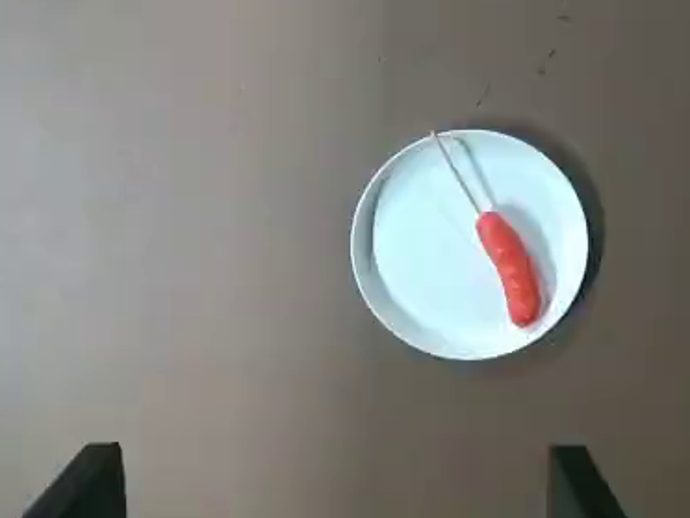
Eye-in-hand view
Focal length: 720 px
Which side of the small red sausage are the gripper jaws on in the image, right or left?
left
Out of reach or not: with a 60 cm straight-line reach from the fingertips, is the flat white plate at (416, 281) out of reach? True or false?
false
